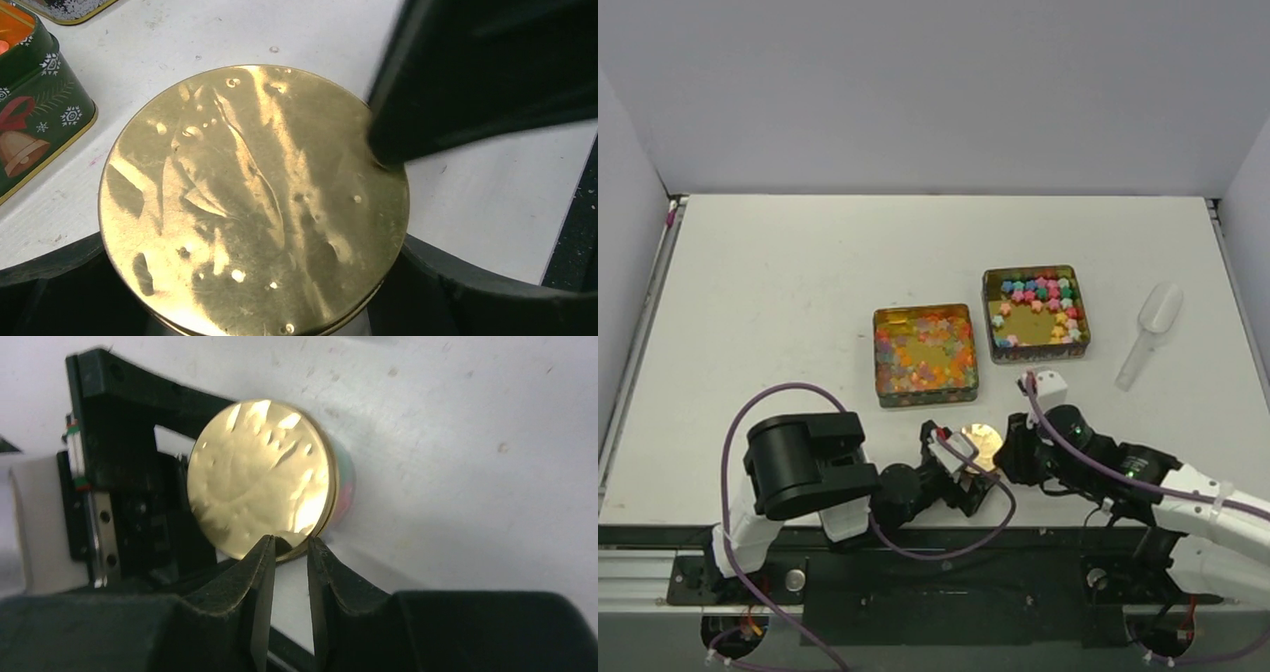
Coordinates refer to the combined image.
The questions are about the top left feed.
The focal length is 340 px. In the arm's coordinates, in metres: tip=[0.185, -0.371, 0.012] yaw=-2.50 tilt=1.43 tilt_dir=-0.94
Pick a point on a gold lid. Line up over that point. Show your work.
Gold lid: at (250, 206)
Where the gripper would land: (260, 213)
Offset right in the picture: about -0.003 m
Offset up in the picture: about -0.025 m (measured in the arm's xy plane; from this camera angle, the point appears above the landing spot)
Picture right, in the arm's axes = (cos(yaw), sin(yaw)) = (cos(-2.50), sin(-2.50)) = (-0.801, -0.598)
Picture up, in the arm's axes = (-sin(yaw), cos(yaw)) = (0.598, -0.801)
Move = offset right * picture right + offset up * picture up = -0.003 * (-0.801, -0.598) + (-0.025) * (0.598, -0.801) = (-0.013, 0.022) m
Goal = tip + move = (0.185, -0.371) + (-0.013, 0.022) = (0.172, -0.349) m
Length of the move = sqrt((-0.013)^2 + 0.022^2) = 0.026 m
Lined up before moving (within 0.02 m)? 0.026 >= 0.02, so no
